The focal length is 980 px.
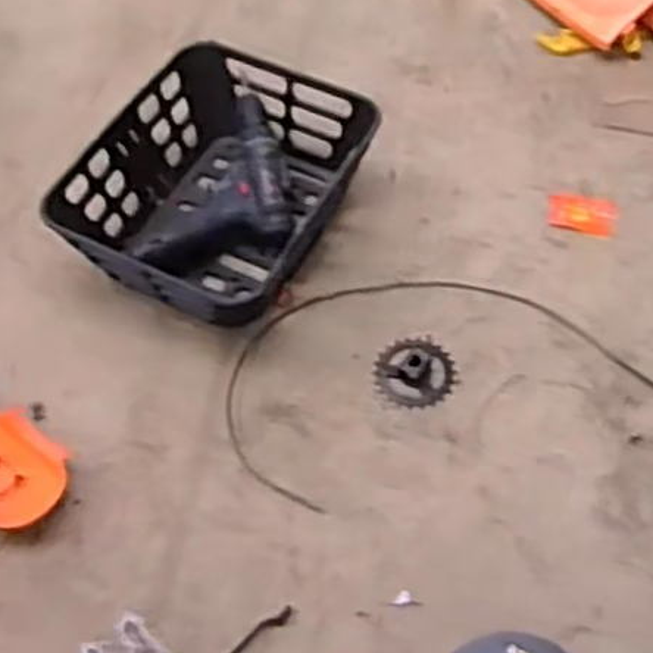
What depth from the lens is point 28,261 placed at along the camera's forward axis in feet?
3.67

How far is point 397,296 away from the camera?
1074 millimetres

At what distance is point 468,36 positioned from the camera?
1.31 meters

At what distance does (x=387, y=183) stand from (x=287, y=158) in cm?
12.6

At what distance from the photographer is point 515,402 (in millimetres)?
1002

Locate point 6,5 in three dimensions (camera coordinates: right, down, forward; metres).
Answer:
(-0.411, -0.414, 1.316)

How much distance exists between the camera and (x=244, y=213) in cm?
109.6

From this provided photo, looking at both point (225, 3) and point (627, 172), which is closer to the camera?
point (627, 172)

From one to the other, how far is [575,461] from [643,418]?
88 mm

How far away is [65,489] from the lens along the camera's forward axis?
962 mm

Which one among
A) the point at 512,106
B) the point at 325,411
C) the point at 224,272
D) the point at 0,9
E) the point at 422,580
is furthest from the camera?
the point at 512,106

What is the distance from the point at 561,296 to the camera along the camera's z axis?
106.8 cm

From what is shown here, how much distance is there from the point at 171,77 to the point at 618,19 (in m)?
0.59

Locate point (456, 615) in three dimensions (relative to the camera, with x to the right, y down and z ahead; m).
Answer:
(0.121, 0.267, 0.894)

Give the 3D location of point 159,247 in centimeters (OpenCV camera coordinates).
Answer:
(-17.8, -8.4, 107.6)

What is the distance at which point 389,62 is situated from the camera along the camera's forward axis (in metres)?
1.30

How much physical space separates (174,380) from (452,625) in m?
0.38

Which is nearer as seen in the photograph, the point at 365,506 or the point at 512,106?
the point at 365,506

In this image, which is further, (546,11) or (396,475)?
(546,11)

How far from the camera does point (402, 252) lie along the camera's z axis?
1107mm

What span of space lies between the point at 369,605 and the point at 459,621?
8.4 cm

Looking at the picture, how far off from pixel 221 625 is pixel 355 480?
7.50 inches

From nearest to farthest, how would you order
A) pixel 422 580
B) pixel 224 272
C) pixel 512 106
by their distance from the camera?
pixel 422 580, pixel 224 272, pixel 512 106
